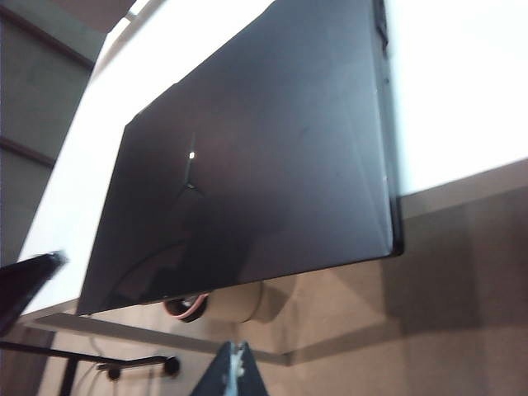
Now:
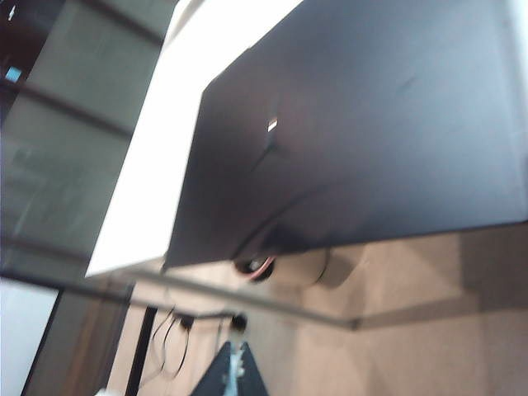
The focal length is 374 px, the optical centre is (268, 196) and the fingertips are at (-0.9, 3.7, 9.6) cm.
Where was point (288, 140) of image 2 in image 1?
[205, 176]
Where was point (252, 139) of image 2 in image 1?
[172, 174]
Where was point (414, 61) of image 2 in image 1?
[312, 109]
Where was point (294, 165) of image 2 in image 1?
[210, 201]
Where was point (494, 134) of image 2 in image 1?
[370, 178]
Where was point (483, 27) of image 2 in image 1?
[366, 83]
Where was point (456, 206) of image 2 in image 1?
[341, 242]
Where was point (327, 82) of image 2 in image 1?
[241, 122]
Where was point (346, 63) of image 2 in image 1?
[258, 106]
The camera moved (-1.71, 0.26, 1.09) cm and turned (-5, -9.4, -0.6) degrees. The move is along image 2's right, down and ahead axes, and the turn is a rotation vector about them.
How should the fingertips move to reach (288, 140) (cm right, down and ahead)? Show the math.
Match in image 1: (205, 176)
Lens distortion: small
Corrected for the turn = (205, 176) rotated by (5, 9.4, 0.6) degrees = (267, 143)
Parallax in x = 267 - 288 = -21 px
Pixels from centre = 267 - 268 = -1 px
Depth = (focal length × move right - pixels from centre × move ahead) / parallax = (374 × (-1.71) - (-1) × 1.09) / (-21) = (-639.54 - (-1.09)) / (-21) = -638.45 / (-21) = 30.4 cm
Right of the camera = (x - centre x) × depth / focal length = (288 - 268) × 30.4 / 374 = 1.6 cm
Down from the camera = (y - centre y) × depth / focal length = (140 - 196) × 30.4 / 374 = -4.6 cm
From the fingertips = (right, down, depth) - fingertips = (1.6, -4.6, 30.4) - (-0.9, 3.7, 9.6) = (2.5, -8.3, 20.8) cm
Between the fingers? no
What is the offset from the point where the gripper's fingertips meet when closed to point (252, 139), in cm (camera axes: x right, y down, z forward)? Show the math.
Match in image 1: (172, 174)
Lens distortion: small
Corrected for the turn = (172, 174) rotated by (5, 9.4, 0.6) degrees = (235, 141)
Parallax in x = 235 - 252 = -17 px
Pixels from centre = 235 - 268 = -33 px
Depth = (focal length × move right - pixels from centre × move ahead) / parallax = (374 × (-1.71) - (-33) × 1.09) / (-17) = (-639.54 - (-35.97)) / (-17) = -603.57 / (-17) = 35.5 cm
Right of the camera = (x - centre x) × depth / focal length = (252 - 268) × 35.5 / 374 = -1.5 cm
Down from the camera = (y - centre y) × depth / focal length = (139 - 196) × 35.5 / 374 = -5.4 cm
From the fingertips = (right, down, depth) - fingertips = (-1.5, -5.4, 35.5) - (-0.9, 3.7, 9.6) = (-0.6, -9.1, 25.9) cm
Between the fingers? no
